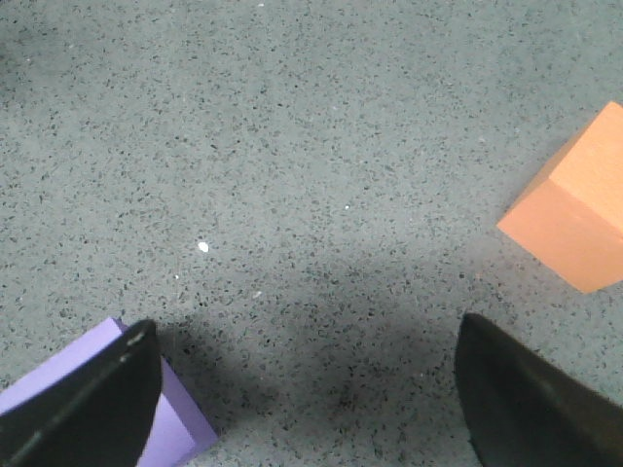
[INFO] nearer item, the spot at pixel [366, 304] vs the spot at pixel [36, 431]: the spot at pixel [36, 431]
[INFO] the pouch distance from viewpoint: not in frame
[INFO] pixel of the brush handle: no brush handle in this image
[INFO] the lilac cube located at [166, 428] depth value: 7 inches
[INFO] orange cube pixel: [579, 208]
